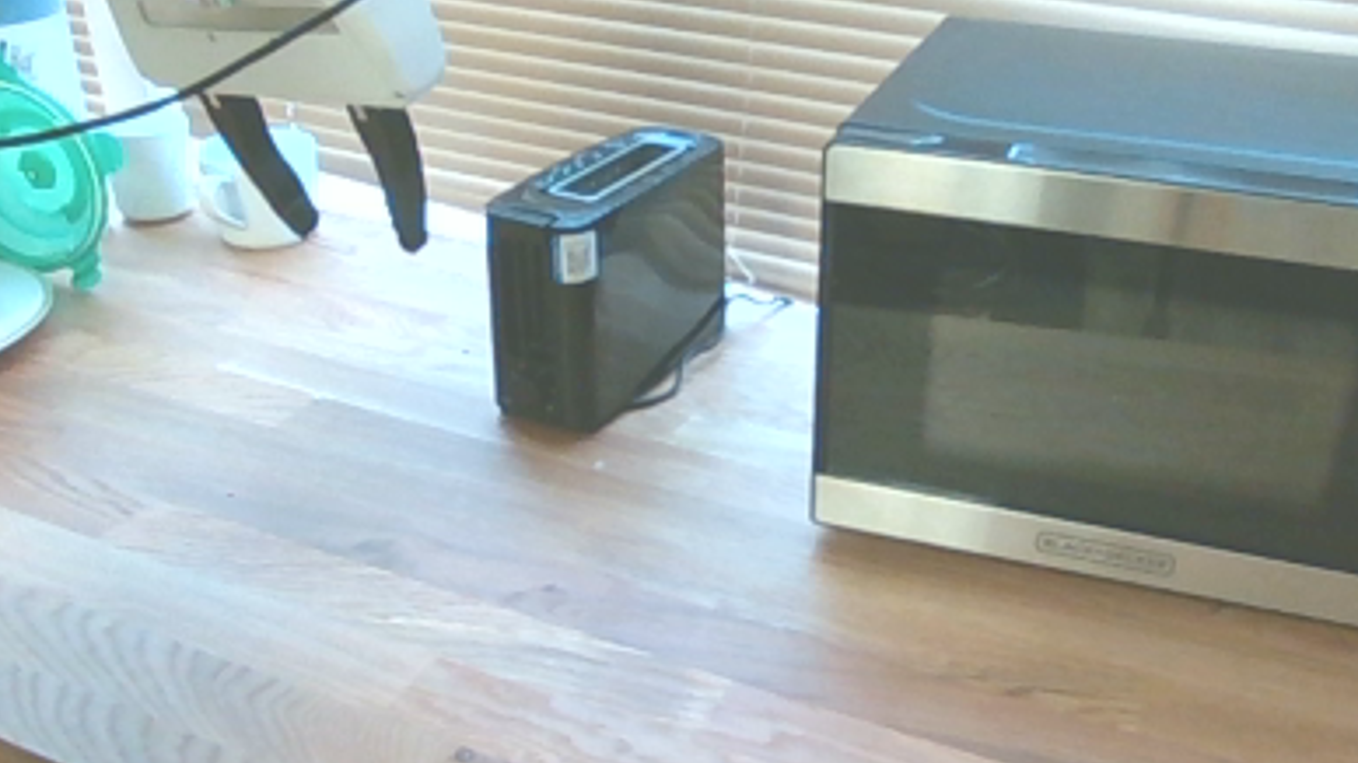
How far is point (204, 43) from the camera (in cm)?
71.3
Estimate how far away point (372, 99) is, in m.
0.681
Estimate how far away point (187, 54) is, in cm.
72.6
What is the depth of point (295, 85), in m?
0.699
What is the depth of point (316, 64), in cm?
68.1
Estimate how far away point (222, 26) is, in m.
0.697
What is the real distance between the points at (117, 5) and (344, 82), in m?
0.151
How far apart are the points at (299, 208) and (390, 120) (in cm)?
11.9
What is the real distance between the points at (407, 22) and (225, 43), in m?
0.115
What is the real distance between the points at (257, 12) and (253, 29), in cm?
1.0
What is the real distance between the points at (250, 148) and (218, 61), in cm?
6.1
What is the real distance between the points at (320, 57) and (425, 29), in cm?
5.6
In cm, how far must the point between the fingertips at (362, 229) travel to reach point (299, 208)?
4.2
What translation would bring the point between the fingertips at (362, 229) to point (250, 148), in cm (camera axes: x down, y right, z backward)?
-4.1, -5.6, 2.0
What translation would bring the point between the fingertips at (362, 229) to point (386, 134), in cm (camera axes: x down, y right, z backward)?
-3.7, 3.4, 7.7
